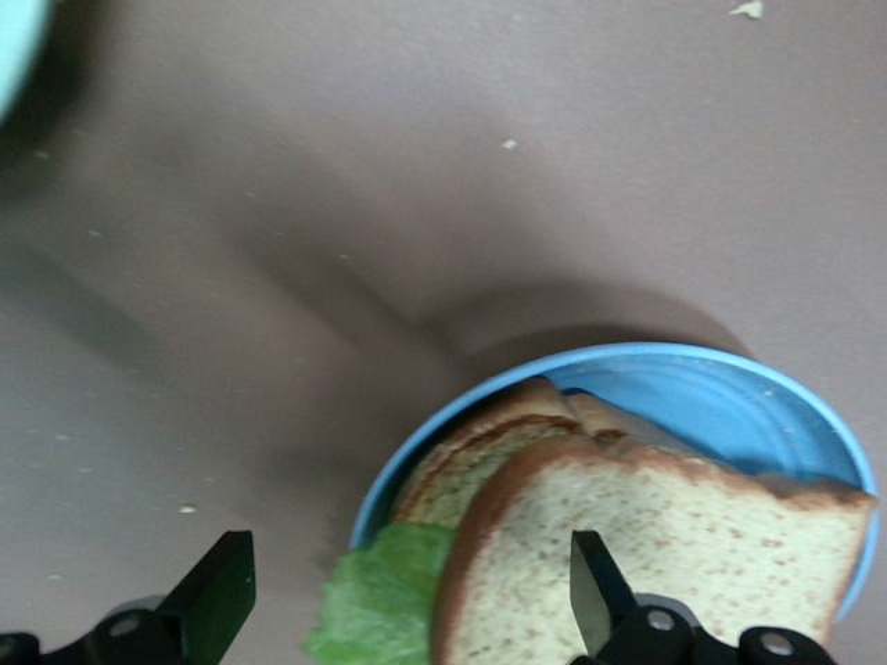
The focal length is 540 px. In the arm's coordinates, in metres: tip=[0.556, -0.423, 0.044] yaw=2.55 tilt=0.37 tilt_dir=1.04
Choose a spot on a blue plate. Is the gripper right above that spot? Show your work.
Blue plate: pixel (740, 412)
Spot straight below the gripper: (416, 489)
Gap right in the image ≈ 0.125 m
Gap up in the image ≈ 0.009 m
Image right, in the arm's axes = (cos(yaw), sin(yaw)) = (cos(2.55), sin(2.55)) = (-0.830, 0.558)
Image up, in the arm's axes = (-sin(yaw), cos(yaw)) = (-0.558, -0.830)
Move = gap right × image right + gap up × image up = 0.125 × (-0.830, 0.558) + 0.009 × (-0.558, -0.830) = (-0.109, 0.062) m
New position = tip + move = (0.556, -0.423) + (-0.109, 0.062) = (0.447, -0.361) m
Distance to move = √((-0.109)² + 0.062²) = 0.125 m
Lined up (within 0.02 m)? 0.125 ≥ 0.02, so no
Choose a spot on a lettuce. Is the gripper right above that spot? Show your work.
Lettuce: pixel (380, 592)
Spot straight below the gripper: (416, 489)
Gap right in the image ≈ -0.013 m
Gap up in the image ≈ -0.029 m
Image right, in the arm's axes = (cos(yaw), sin(yaw)) = (cos(2.55), sin(2.55)) = (-0.830, 0.558)
Image up, in the arm's axes = (-sin(yaw), cos(yaw)) = (-0.558, -0.830)
Move = gap right × image right + gap up × image up = -0.013 × (-0.830, 0.558) + (-0.029) × (-0.558, -0.830) = (0.027, 0.017) m
New position = tip + move = (0.556, -0.423) + (0.027, 0.017) = (0.583, -0.406) m
Distance to move = √(0.027² + 0.017²) = 0.032 m
Lined up (within 0.02 m)? 0.032 ≥ 0.02, so no
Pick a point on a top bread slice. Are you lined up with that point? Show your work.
Top bread slice: pixel (753, 553)
Spot straight below the gripper: (416, 489)
Gap right in the image ≈ 0.112 m
Gap up in the image ≈ -0.015 m
Image right, in the arm's axes = (cos(yaw), sin(yaw)) = (cos(2.55), sin(2.55)) = (-0.830, 0.558)
Image up, in the arm's axes = (-sin(yaw), cos(yaw)) = (-0.558, -0.830)
Move = gap right × image right + gap up × image up = 0.112 × (-0.830, 0.558) + (-0.015) × (-0.558, -0.830) = (-0.085, 0.075) m
New position = tip + move = (0.556, -0.423) + (-0.085, 0.075) = (0.471, -0.348) m
Distance to move = √((-0.085)² + 0.075²) = 0.113 m
Lined up (within 0.02 m)? 0.113 ≥ 0.02, so no
